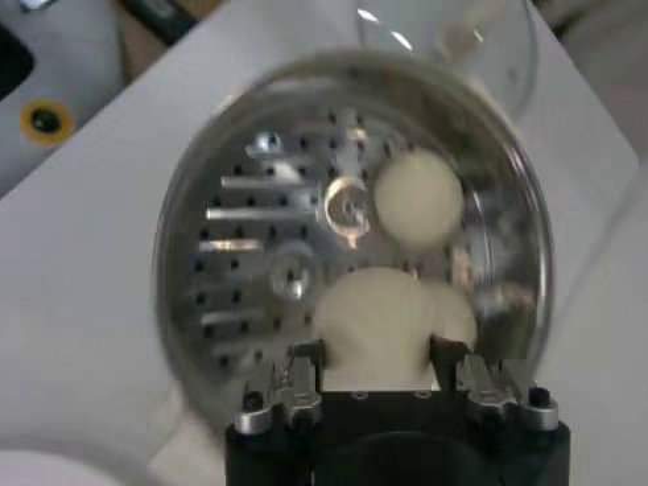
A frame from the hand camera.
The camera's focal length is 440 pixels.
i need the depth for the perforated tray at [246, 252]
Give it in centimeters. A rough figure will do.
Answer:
33 centimeters
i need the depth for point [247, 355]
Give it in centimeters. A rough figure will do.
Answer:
32 centimeters
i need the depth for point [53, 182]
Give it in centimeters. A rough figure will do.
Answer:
43 centimeters
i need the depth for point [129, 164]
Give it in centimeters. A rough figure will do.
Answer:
45 centimeters
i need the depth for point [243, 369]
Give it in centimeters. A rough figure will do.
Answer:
32 centimeters
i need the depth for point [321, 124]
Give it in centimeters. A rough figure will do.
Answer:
35 centimeters
